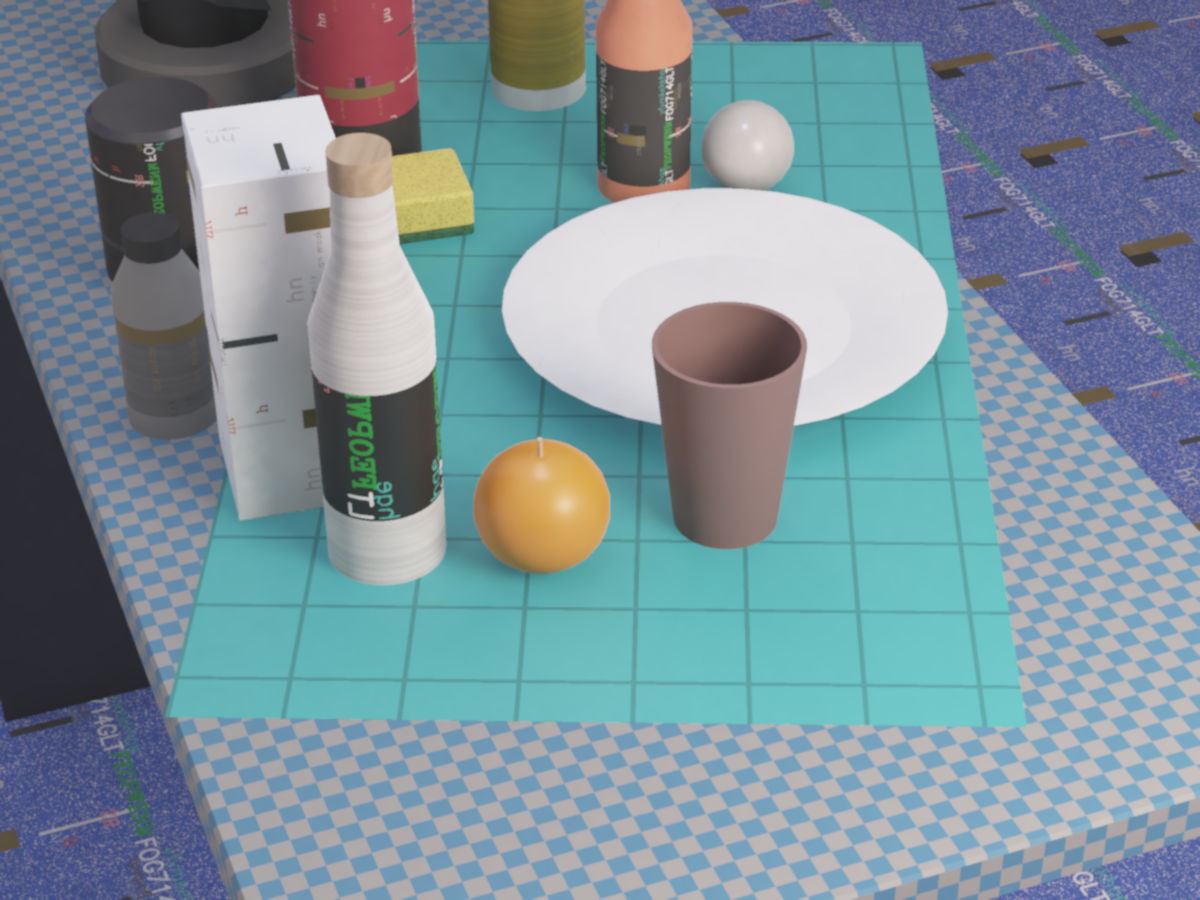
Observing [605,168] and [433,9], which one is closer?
[605,168]

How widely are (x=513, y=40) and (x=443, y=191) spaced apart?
6.34 inches

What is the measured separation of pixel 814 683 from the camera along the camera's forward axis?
1.24 metres

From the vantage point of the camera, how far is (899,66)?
1.74m

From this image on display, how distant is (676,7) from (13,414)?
1041mm

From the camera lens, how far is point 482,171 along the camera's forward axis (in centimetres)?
163.0

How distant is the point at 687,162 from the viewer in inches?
62.74

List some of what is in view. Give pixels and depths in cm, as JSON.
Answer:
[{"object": "plate", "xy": [719, 252], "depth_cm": 154.1}, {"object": "bottle", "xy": [162, 332], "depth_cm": 136.1}]

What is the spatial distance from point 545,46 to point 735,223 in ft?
0.66

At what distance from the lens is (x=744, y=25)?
375.5 cm

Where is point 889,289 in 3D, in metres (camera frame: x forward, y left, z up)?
(1.493, -0.166, 0.092)

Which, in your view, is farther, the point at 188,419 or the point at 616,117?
the point at 616,117

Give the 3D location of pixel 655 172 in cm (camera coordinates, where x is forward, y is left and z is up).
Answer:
(157.8, -3.4, 16.8)

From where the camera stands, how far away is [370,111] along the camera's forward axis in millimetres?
1592

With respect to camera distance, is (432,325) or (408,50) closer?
(432,325)

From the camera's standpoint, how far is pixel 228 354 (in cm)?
128.3

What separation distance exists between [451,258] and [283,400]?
266mm

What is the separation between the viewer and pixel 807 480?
1366 millimetres
